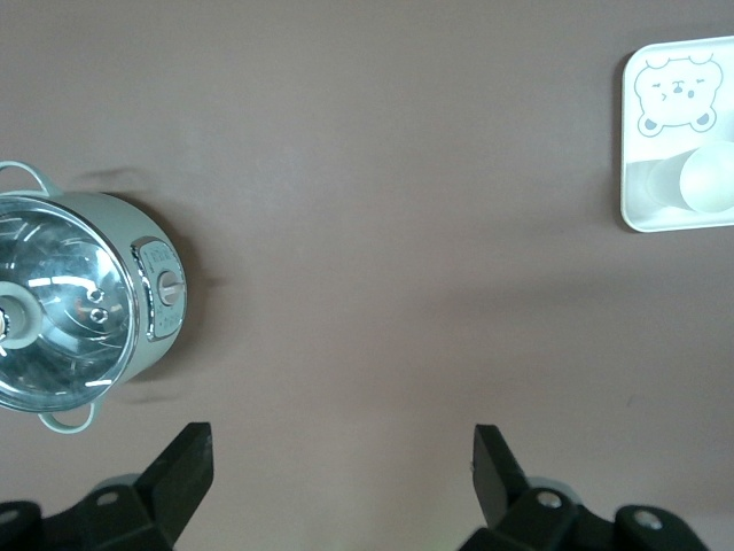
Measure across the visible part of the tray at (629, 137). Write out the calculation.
Physical span ~ 22.4 cm
Edges: (676, 41), (676, 230)
Span in the image = 230 - 41 = 189 px
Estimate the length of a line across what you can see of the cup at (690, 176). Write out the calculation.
Physical span ~ 6.5 cm
Edges: (690, 152), (690, 210)
Span in the image = 210 - 152 = 58 px
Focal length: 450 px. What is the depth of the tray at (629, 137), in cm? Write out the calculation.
Depth = focal length * physical span / span in the image = 450 * 22.4 / 189 = 53.3 cm
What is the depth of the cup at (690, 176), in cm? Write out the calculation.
Depth = focal length * physical span / span in the image = 450 * 6.5 / 58 = 50.4 cm
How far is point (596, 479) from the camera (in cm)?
63.1
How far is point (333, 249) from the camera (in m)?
0.589
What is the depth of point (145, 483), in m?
0.116
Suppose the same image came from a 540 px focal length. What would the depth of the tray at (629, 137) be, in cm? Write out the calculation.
Depth = focal length * physical span / span in the image = 540 * 22.4 / 189 = 64.0 cm
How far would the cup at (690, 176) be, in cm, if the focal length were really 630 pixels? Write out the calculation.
Depth = focal length * physical span / span in the image = 630 * 6.5 / 58 = 70.6 cm
